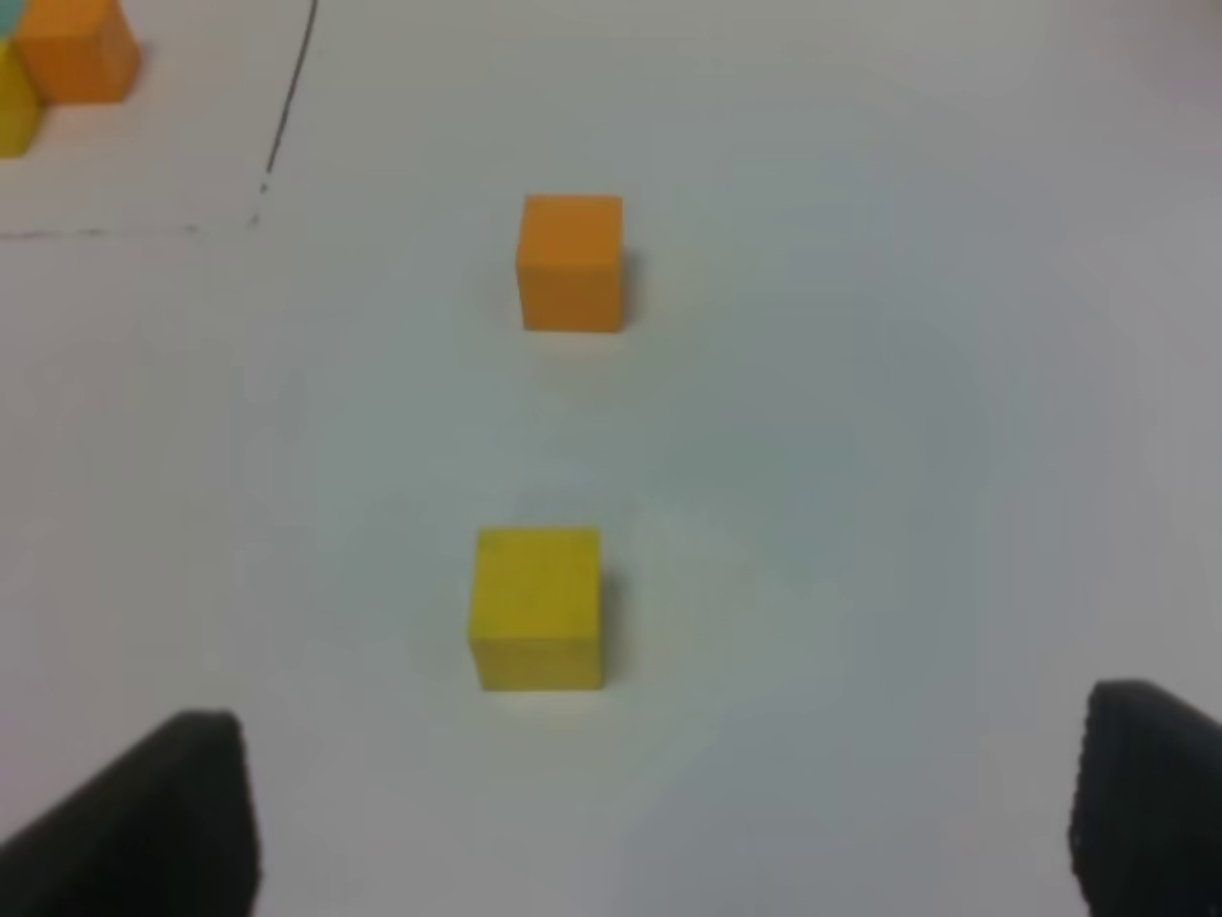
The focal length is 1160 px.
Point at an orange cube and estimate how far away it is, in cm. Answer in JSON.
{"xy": [569, 243], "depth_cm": 43.8}
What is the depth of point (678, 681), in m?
0.377
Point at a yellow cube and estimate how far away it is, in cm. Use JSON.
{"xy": [531, 631], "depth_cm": 34.7}
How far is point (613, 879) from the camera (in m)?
0.338
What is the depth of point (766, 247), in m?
0.502
